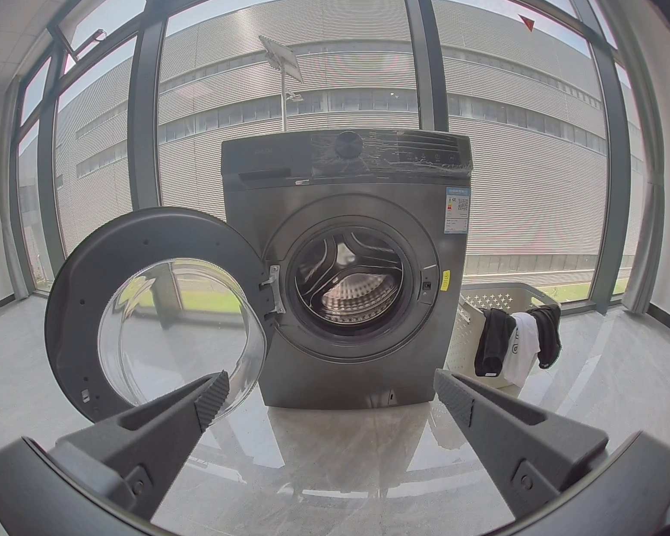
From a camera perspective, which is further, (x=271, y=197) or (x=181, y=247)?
(x=271, y=197)

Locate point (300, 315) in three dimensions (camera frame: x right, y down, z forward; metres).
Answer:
(-0.092, 0.126, 0.588)

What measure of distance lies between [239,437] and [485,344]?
32.43 inches

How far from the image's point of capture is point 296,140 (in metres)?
0.444

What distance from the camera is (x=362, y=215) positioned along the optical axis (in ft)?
1.642

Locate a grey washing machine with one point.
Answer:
(348,277)

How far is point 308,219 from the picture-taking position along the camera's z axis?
503 millimetres

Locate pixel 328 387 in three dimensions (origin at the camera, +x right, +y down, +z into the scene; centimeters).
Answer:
(-1.8, 37.4, 65.7)

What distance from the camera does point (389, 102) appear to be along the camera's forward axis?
0.876 m

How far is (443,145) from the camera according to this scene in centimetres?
44.5

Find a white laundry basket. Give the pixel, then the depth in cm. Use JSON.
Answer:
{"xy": [508, 296], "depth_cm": 83.6}

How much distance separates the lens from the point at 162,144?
96.7cm

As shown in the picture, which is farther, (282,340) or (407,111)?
(407,111)

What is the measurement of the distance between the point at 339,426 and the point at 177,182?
139.8 centimetres

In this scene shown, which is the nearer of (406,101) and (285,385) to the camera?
(285,385)

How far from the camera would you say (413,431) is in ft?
2.002

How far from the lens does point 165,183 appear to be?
1.038m

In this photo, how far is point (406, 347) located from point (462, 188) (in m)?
0.449

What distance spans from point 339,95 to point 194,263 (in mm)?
987
